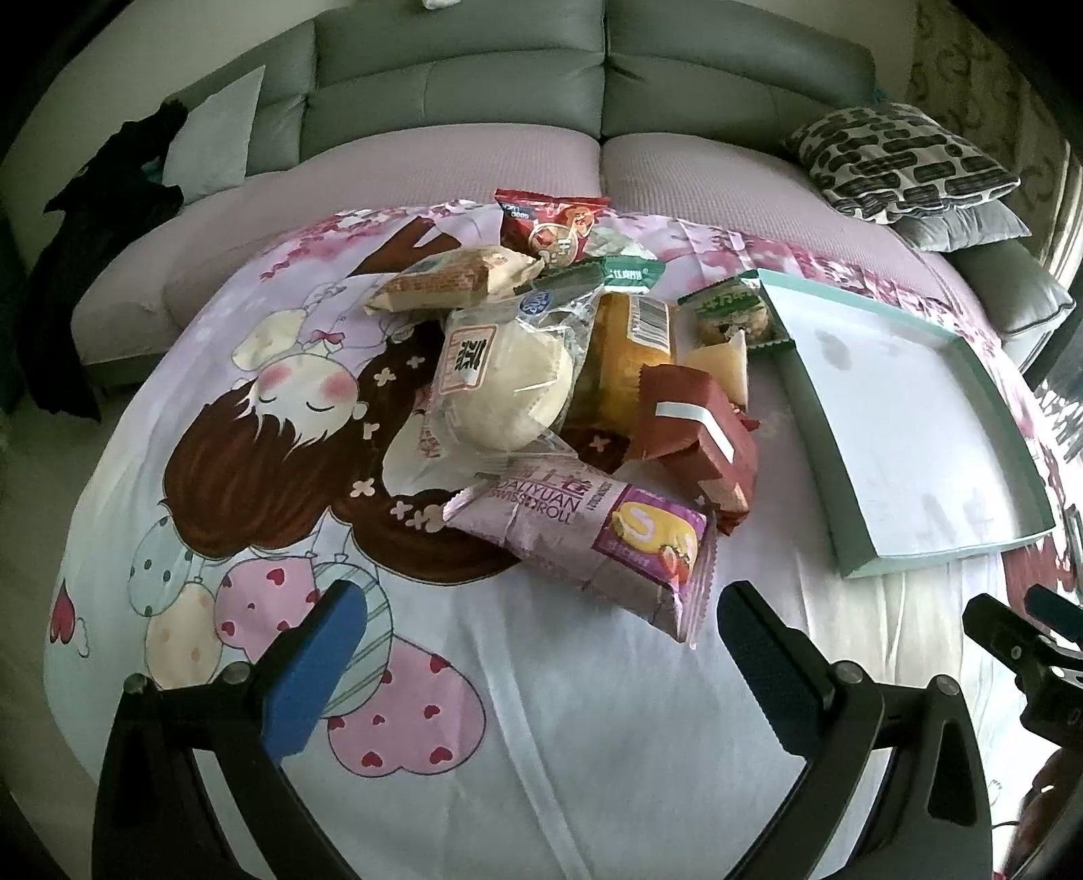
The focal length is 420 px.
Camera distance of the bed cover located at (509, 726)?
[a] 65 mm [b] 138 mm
[b] 138 mm
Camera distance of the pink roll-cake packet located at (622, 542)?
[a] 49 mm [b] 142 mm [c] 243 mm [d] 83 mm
[b] 142 mm
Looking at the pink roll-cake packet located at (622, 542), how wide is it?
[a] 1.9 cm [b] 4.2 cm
[b] 4.2 cm
